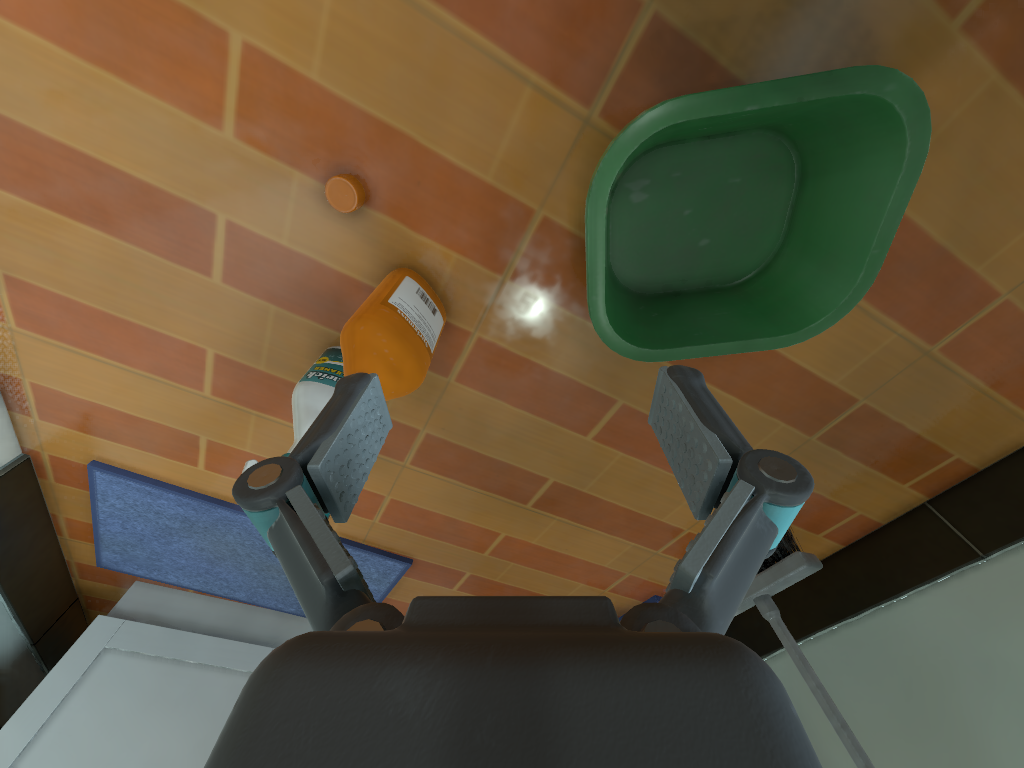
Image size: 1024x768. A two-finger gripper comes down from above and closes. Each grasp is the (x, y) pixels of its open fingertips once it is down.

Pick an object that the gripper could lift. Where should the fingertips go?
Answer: [[334, 165], [361, 218]]

